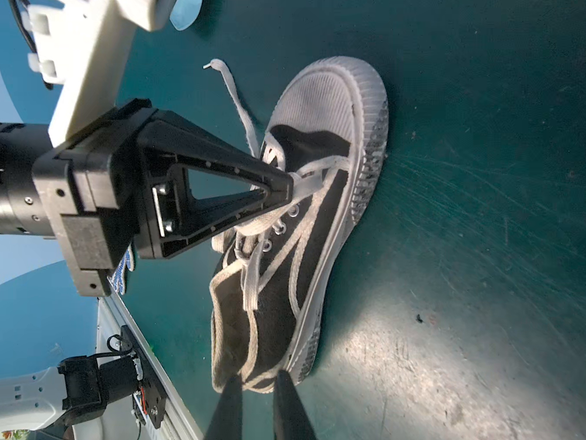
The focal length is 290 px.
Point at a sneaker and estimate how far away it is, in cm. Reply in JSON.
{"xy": [324, 141], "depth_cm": 19.1}
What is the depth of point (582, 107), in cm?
13.3
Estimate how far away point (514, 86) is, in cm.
15.0
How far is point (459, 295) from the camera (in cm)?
17.1
